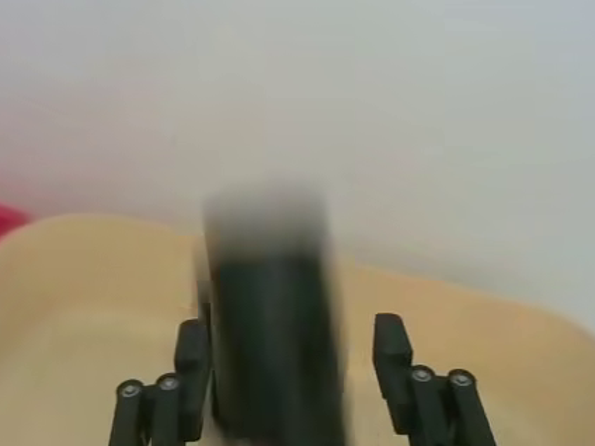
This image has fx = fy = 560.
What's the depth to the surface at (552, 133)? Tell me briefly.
Along the camera's viewing axis, the surface at (552, 133) is 345mm out.
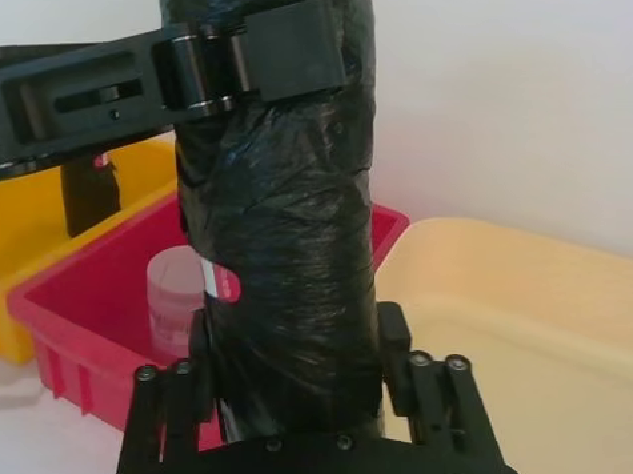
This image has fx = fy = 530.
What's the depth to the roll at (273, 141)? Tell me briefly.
Along the camera's viewing axis, the roll at (273, 141) is 116mm out.
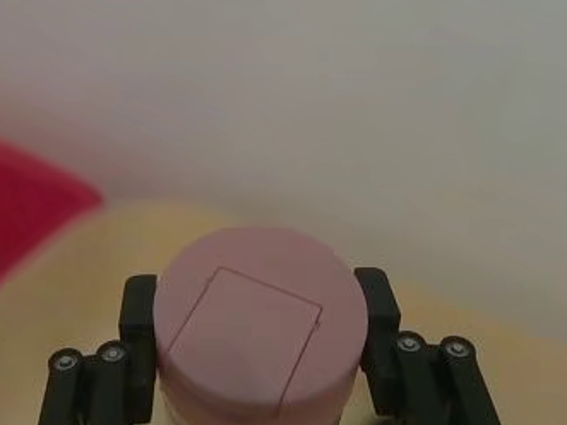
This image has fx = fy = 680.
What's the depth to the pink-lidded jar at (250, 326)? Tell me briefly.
Along the camera's viewing axis, the pink-lidded jar at (250, 326) is 151mm out.
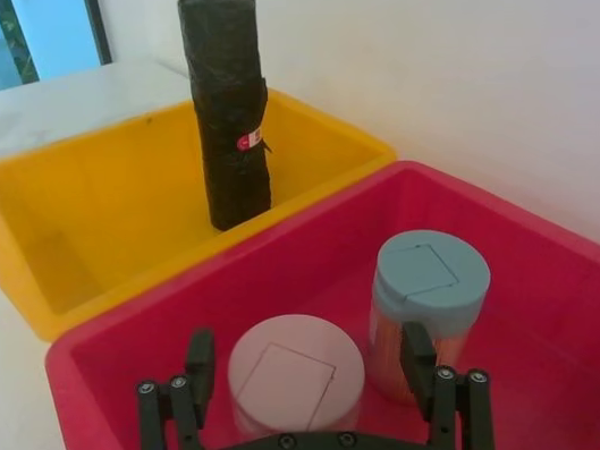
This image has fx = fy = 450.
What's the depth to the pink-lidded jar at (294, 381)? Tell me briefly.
Along the camera's viewing axis, the pink-lidded jar at (294, 381) is 155mm out.
